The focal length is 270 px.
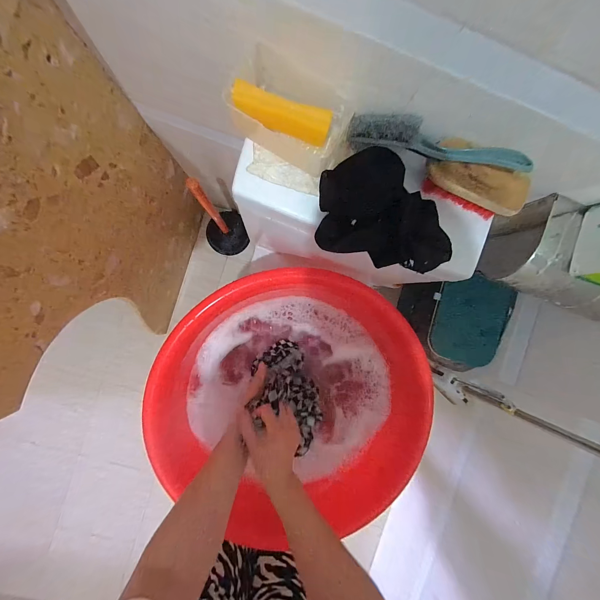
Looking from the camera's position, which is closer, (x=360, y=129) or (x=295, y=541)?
(x=360, y=129)

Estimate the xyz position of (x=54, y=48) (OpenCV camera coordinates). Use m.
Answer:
(-0.299, -0.306, 0.326)

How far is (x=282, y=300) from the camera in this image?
0.600 meters

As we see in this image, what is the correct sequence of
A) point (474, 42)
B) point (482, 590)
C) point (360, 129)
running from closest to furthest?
point (360, 129) < point (474, 42) < point (482, 590)

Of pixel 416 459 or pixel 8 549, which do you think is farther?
pixel 8 549

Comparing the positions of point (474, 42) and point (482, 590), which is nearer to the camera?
point (474, 42)

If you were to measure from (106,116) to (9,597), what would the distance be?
176.3 cm

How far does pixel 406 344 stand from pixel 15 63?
0.666 meters

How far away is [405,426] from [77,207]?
719 millimetres

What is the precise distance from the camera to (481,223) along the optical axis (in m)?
0.361

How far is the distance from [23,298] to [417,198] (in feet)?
1.849

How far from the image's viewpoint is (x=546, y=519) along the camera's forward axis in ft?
2.210

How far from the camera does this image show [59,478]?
1.157 m

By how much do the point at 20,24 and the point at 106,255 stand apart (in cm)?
33.5

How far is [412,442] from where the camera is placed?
0.540 meters

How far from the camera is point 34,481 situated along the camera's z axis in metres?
1.152

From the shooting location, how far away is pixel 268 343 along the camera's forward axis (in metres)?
0.594

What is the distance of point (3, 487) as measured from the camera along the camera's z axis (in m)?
1.125

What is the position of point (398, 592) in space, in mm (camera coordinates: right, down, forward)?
(376, 1109, 1017)

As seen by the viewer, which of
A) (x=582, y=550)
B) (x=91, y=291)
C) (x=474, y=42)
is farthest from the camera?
(x=582, y=550)

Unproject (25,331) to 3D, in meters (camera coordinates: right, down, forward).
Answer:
(-0.420, 0.048, 0.410)

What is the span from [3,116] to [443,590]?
1.494m

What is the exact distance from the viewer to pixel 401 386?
0.565 metres
